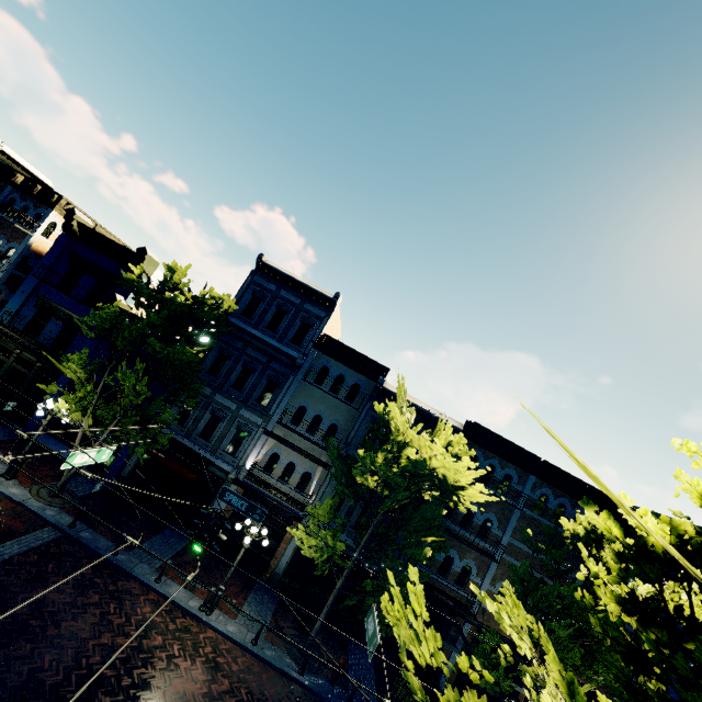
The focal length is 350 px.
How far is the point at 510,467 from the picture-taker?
60.6ft

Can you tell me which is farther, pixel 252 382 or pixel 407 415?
pixel 252 382

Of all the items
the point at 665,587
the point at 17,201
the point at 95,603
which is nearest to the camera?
the point at 95,603

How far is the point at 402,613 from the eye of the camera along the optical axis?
3078 mm

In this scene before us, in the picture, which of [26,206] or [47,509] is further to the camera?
[26,206]

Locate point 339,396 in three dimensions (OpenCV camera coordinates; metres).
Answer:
(-0.63, 2.48, 19.16)

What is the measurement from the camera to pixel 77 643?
31.9ft

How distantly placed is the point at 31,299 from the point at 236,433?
550 inches

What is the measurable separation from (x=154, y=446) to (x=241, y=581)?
7.40 meters

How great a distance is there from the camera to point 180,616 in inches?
493

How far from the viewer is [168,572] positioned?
46.5ft

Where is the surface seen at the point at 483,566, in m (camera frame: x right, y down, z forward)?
(6.63, 10.80, 17.59)

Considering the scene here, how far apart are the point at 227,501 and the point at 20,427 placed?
14.8 metres

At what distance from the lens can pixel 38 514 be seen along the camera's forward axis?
43.8 ft

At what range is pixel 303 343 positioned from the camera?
64.2 ft

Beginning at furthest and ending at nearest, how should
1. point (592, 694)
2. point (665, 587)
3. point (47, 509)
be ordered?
point (592, 694)
point (47, 509)
point (665, 587)

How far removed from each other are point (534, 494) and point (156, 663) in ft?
56.7

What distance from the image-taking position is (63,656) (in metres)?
9.23

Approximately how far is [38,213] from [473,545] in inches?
1202

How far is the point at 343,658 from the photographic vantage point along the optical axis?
1325 centimetres

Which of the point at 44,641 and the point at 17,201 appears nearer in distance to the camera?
the point at 44,641

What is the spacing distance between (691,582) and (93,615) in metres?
14.7

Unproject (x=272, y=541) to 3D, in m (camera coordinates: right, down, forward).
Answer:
(-3.97, 9.63, 17.77)
